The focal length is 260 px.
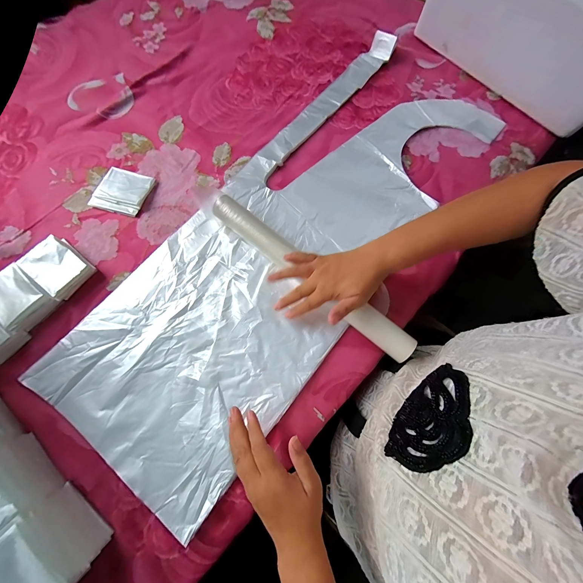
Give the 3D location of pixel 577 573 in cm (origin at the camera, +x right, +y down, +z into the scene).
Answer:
(13.5, 13.3, 12.1)

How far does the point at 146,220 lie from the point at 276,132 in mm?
287

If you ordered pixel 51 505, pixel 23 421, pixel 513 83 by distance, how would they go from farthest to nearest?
pixel 513 83, pixel 23 421, pixel 51 505

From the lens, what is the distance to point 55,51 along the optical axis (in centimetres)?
51.6

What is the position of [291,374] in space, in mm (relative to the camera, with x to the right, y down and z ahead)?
(0, 119, 369)

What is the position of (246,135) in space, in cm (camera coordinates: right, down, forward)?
(-8.4, -29.2, 48.2)

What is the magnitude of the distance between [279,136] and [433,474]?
1.728 feet

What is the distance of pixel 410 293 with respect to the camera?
0.41 meters

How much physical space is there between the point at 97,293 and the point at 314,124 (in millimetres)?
478

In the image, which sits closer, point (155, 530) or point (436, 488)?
point (436, 488)

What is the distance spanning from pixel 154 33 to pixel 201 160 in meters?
0.34

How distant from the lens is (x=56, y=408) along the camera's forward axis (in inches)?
13.67

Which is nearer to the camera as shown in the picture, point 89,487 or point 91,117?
point 89,487

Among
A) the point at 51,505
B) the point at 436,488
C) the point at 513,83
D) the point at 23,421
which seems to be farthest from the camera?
the point at 513,83

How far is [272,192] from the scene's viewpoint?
0.45m

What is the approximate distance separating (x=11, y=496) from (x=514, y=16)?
95.1cm

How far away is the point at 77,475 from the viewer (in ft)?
1.08

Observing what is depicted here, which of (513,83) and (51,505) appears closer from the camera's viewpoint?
(51,505)

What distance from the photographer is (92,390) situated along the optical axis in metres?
0.36

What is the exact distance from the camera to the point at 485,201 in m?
0.28

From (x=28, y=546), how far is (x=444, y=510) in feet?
1.32

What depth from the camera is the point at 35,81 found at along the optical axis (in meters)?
0.50

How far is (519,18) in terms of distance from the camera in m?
0.42
